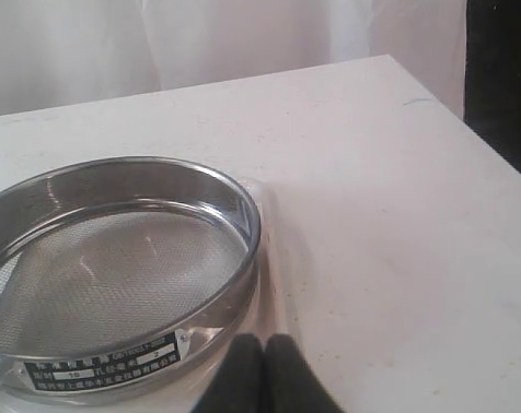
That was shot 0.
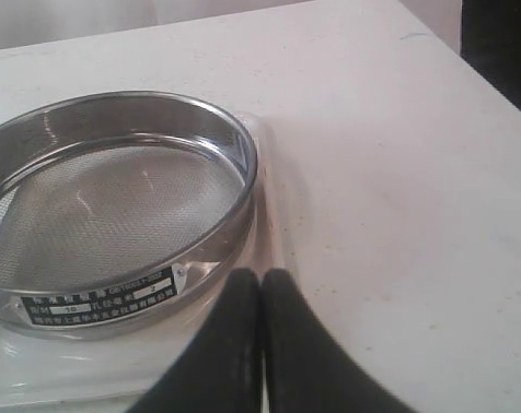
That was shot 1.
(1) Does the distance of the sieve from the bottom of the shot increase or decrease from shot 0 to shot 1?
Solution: increase
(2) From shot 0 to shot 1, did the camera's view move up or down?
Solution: down
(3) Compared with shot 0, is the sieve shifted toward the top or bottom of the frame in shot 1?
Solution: top
